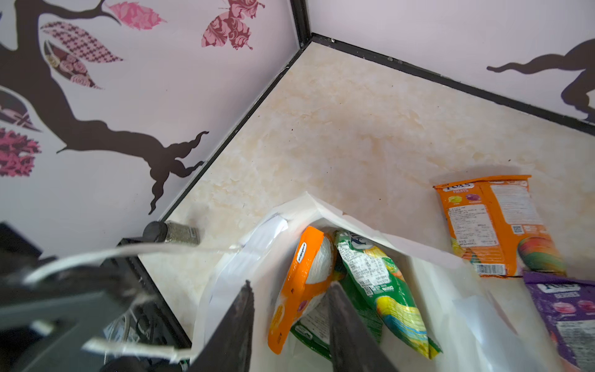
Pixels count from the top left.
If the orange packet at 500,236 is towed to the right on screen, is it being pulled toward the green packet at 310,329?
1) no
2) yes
1
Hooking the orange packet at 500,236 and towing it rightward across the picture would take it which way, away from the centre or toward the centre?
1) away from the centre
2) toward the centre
1
